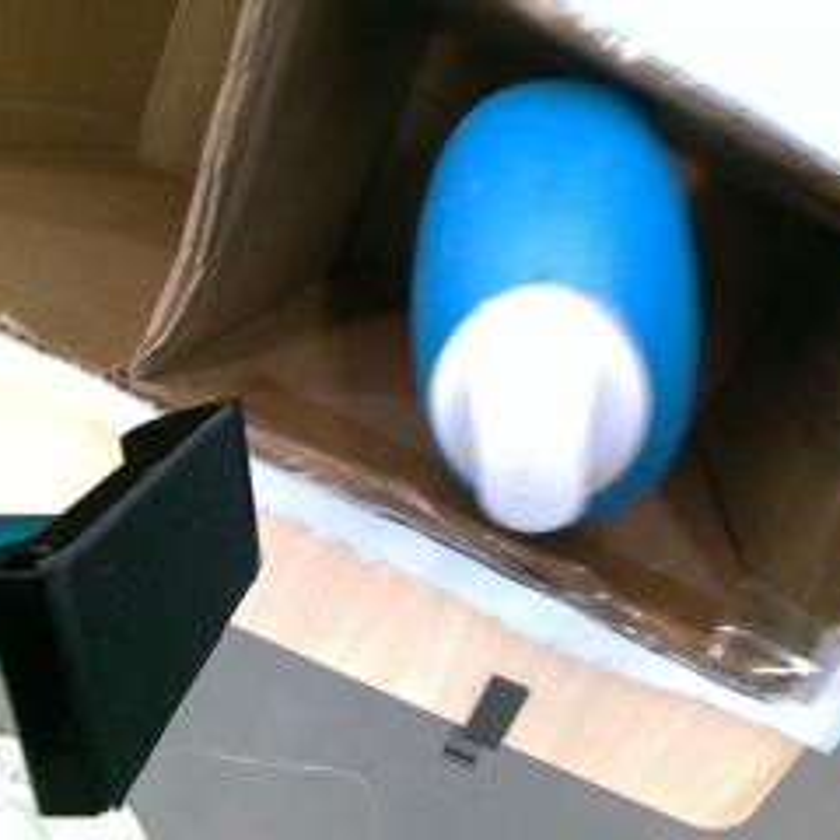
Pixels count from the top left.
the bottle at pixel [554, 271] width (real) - 52 mm
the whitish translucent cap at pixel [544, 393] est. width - 32 mm
